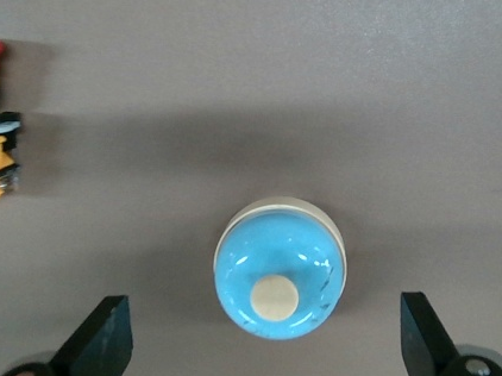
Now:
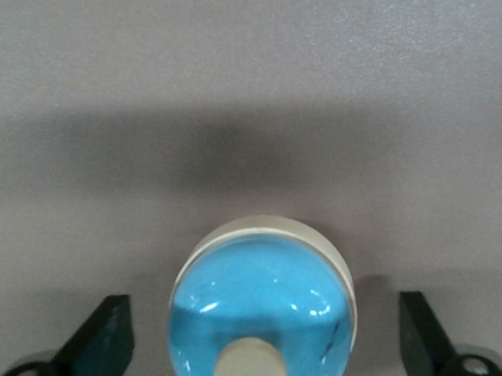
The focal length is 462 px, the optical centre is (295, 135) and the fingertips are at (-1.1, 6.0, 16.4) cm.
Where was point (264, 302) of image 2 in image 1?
[282, 252]
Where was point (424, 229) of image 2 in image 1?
[394, 206]
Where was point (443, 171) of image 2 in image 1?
[408, 165]
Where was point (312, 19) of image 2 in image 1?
[315, 57]
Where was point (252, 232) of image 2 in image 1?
[273, 207]
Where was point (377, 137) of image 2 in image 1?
[361, 140]
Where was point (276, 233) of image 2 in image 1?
[290, 208]
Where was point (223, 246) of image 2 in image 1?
[253, 217]
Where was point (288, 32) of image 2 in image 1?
[298, 67]
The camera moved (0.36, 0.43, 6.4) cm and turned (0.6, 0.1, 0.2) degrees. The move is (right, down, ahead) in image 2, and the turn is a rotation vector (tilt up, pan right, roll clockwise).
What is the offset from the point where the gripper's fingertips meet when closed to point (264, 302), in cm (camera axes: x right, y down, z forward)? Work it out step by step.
Match in image 1: (282, 252)
Lens distortion: small
Corrected for the turn = (282, 252) rotated by (-0.6, -0.1, -0.2) degrees = (282, 257)
Parallax in y = 257 - 302 = -45 px
Pixels from centre = 257 - 135 = 122 px
Depth = (focal length * move down - pixels from centre * move ahead) / parallax = (462 * 0.43 - 122 * 6.4) / (-45) = (198.66 - 780.8) / (-45) = -582.14 / (-45) = 12.9 cm
Right of the camera = (x - centre x) * depth / focal length = (264 - 295) * 12.9 / 462 = -0.9 cm
Down from the camera = (y - centre y) * depth / focal length = (302 - 135) * 12.9 / 462 = 4.7 cm
Offset = (right, down, depth) - fingertips = (-0.9, 4.7, 12.9) - (-1.1, 6.0, 16.4) = (0.2, -1.3, -3.5) cm
If I closed now, would that point be between the fingertips? maybe
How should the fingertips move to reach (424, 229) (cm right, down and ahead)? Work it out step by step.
Match in image 1: (394, 206)
Lens distortion: small
Corrected for the turn = (394, 206) rotated by (-0.6, -0.1, -0.2) degrees = (394, 211)
Parallax in x = 394 - 424 = -30 px
Pixels from centre = 394 - 295 = 99 px
Depth = (focal length * move right - pixels from centre * move ahead) / parallax = (462 * 0.36 - 99 * 6.4) / (-30) = (166.32 - 633.6) / (-30) = -467.28 / (-30) = 15.6 cm
Right of the camera = (x - centre x) * depth / focal length = (424 - 295) * 15.6 / 462 = 4.4 cm
Down from the camera = (y - centre y) * depth / focal length = (229 - 135) * 15.6 / 462 = 3.2 cm
Offset = (right, down, depth) - fingertips = (4.4, 3.2, 15.6) - (-1.1, 6.0, 16.4) = (5.5, -2.8, -0.8) cm
If I closed now, would that point be between the fingertips? no
